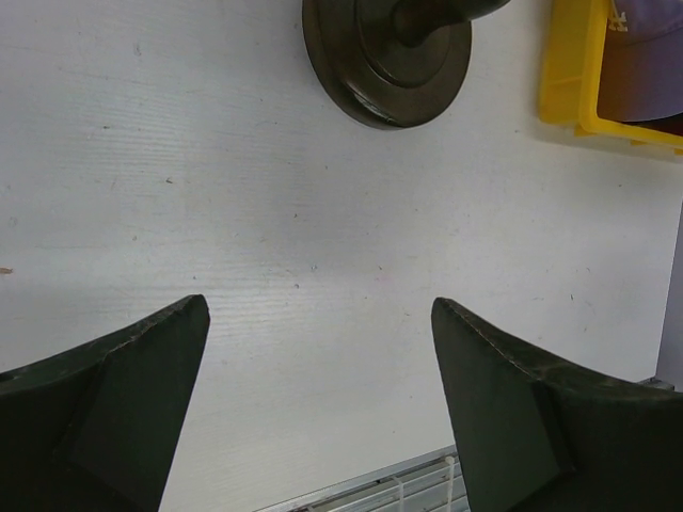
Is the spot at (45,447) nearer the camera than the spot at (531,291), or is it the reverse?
The spot at (45,447) is the nearer one.
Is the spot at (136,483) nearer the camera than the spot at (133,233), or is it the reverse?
The spot at (136,483) is the nearer one.
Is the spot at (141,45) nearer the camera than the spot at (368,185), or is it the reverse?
The spot at (141,45) is the nearer one.
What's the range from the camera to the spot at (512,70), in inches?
It's about 16.4 inches away.
